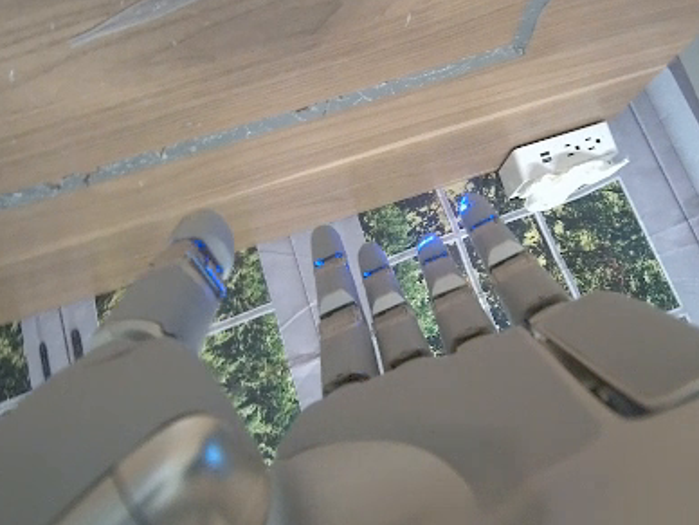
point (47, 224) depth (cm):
38.5
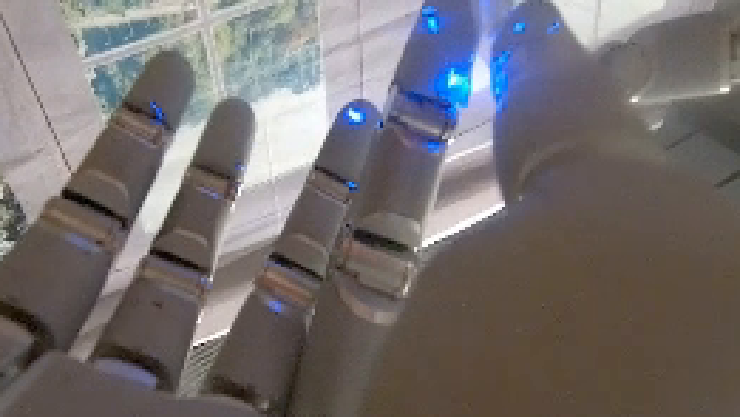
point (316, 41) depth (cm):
65.8
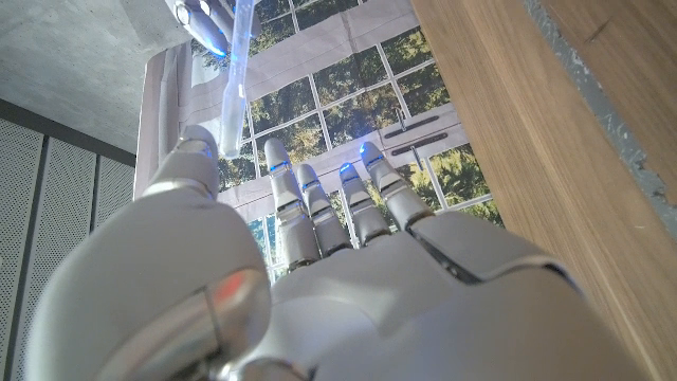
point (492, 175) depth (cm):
44.1
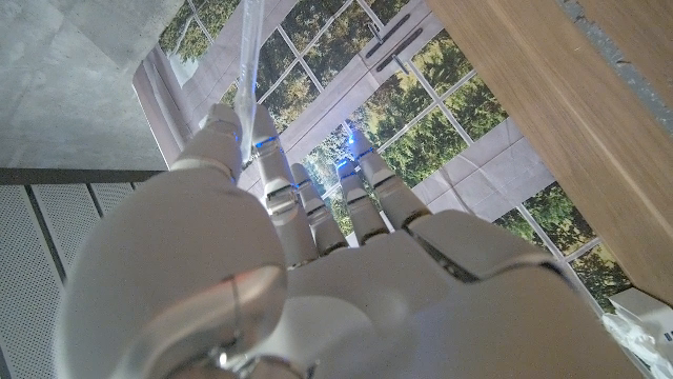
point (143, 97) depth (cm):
86.8
